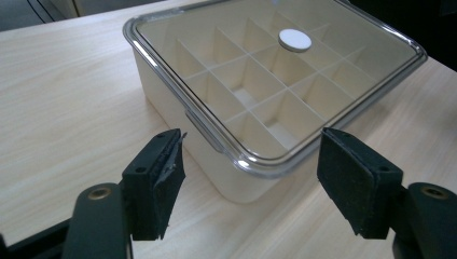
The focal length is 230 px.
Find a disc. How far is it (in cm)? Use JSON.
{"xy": [294, 39], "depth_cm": 24.7}
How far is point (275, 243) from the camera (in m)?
0.202
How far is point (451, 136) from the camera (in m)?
0.323
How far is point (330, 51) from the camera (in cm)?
30.9
